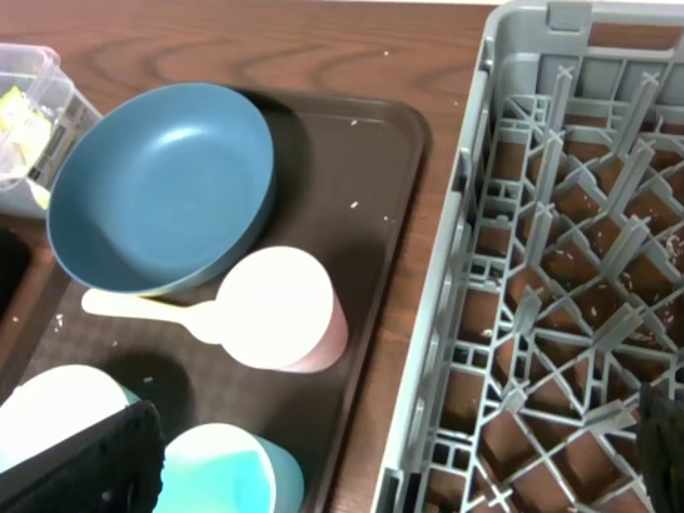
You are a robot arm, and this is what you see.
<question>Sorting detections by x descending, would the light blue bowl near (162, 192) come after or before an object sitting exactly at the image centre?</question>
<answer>after</answer>
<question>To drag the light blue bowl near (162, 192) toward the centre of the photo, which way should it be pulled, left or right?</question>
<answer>right</answer>
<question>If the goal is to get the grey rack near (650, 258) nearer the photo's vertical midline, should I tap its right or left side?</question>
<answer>right</answer>
